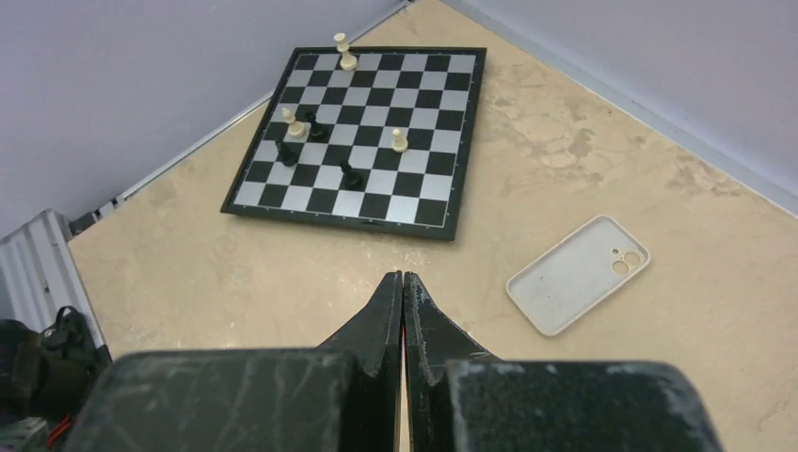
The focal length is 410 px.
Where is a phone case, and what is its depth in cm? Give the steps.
Location: (594, 261)
Edges: (524, 314), (630, 234)
Apparent size = sqrt((630 - 524)^2 + (314 - 234)^2) = 133 px
Actual size: about 15.3 cm
Distance from the camera = focal length * actual size / apparent size = 410 * 15.3 / 133 = 47.2 cm
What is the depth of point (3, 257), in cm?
59.1
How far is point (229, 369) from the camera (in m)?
0.03
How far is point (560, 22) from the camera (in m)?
0.57
